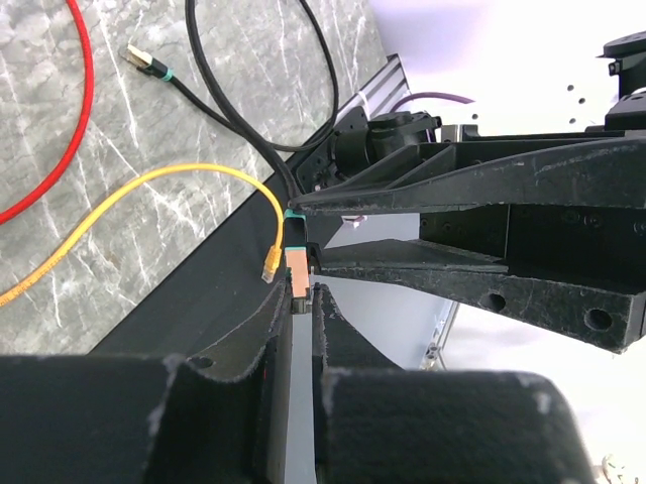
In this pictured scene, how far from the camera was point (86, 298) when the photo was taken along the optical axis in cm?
30.1

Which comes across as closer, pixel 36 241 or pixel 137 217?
pixel 36 241

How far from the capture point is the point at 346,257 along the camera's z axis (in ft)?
0.529

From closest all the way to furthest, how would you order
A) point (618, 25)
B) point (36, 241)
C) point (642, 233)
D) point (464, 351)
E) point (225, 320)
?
point (642, 233)
point (36, 241)
point (225, 320)
point (618, 25)
point (464, 351)

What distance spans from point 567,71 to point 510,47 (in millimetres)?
95

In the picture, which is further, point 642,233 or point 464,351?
point 464,351

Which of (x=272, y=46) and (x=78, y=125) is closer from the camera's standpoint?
(x=78, y=125)

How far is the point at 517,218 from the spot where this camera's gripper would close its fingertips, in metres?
0.091

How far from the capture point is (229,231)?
40.8 centimetres

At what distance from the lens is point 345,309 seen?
0.569 metres

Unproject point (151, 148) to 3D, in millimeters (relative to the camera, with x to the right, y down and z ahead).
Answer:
(-149, -84, 345)

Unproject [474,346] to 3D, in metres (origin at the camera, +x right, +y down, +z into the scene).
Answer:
(0.341, 0.227, 0.875)

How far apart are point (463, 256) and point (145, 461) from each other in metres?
0.149

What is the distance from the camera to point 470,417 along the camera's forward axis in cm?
3.1

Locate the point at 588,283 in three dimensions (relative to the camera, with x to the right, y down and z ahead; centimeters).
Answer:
(9.1, 1.3, 13.3)

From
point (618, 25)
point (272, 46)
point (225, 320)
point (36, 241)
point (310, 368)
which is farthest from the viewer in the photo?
point (618, 25)

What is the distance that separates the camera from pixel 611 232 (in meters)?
0.134

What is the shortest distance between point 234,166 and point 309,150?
12.8cm

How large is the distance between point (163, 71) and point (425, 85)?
0.527 metres

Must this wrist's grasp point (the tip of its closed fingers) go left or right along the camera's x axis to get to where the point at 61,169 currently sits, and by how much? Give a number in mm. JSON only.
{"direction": "left", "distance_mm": 184}

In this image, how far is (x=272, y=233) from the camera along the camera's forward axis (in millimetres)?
454

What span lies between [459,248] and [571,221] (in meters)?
0.050

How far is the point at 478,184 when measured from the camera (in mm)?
136

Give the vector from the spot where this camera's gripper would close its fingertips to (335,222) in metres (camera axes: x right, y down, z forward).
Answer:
(0.026, -0.049, 0.404)

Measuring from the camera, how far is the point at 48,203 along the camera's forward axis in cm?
28.2

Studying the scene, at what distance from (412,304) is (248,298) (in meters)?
0.410

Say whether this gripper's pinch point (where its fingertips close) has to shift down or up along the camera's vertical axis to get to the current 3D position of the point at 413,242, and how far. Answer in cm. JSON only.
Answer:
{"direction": "up", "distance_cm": 1.9}
